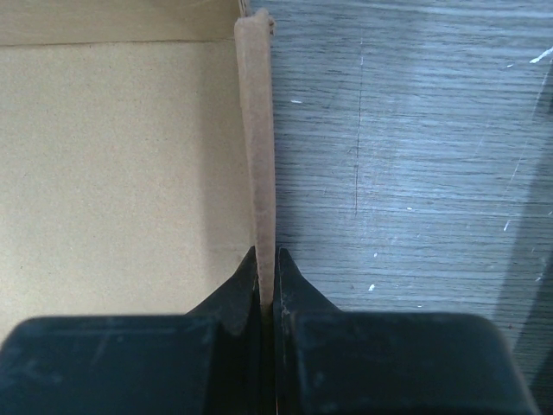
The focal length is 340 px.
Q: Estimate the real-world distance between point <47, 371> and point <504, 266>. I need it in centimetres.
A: 17.5 cm
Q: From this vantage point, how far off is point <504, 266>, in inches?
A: 6.0 in
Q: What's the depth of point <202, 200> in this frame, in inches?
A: 5.5 in
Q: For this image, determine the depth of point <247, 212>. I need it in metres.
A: 0.142 m
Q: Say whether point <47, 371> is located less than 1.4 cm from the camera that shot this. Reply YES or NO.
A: NO
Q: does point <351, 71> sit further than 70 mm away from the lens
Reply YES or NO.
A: YES
